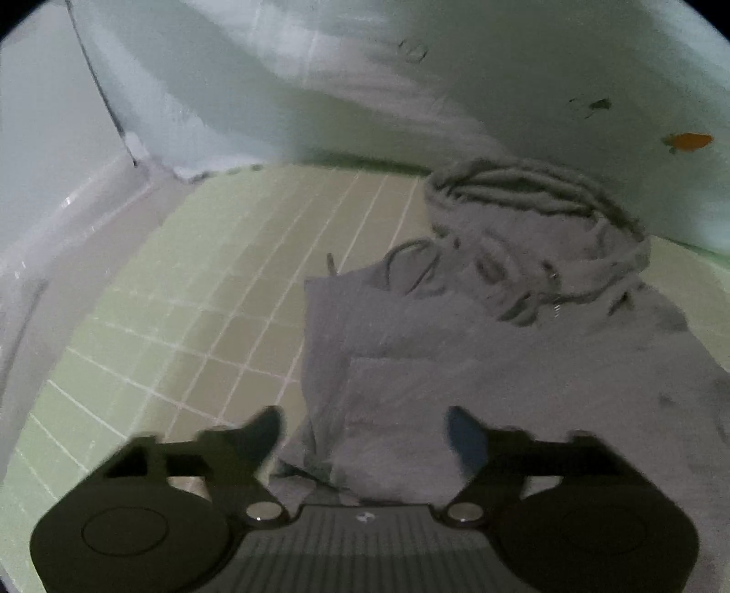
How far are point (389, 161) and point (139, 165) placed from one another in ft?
1.508

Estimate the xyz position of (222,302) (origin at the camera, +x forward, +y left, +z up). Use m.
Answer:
(0.284, 0.124, 0.018)

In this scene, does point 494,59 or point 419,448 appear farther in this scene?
point 494,59

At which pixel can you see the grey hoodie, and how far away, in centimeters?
(502, 319), 23.1 centimeters

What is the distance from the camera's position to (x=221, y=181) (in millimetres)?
440

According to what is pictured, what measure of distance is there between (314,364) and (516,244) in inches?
8.19

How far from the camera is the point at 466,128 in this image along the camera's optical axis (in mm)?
324

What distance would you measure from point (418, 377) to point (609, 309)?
0.170 m

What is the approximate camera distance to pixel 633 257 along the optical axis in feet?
0.812

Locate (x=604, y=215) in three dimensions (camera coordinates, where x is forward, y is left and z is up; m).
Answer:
(0.303, -0.281, 0.125)

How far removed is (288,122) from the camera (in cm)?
37.6

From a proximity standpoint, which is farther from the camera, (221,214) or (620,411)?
(221,214)

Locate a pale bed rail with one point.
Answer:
(69, 215)

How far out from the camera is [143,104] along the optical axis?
0.387 meters

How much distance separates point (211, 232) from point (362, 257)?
19.1 cm

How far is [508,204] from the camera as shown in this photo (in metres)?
0.332

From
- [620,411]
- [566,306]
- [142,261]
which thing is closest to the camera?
[620,411]

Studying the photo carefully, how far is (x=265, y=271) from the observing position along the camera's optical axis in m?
0.302

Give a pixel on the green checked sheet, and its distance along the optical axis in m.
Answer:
[192, 292], 0.297 m

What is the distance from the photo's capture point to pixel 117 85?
36.5 centimetres
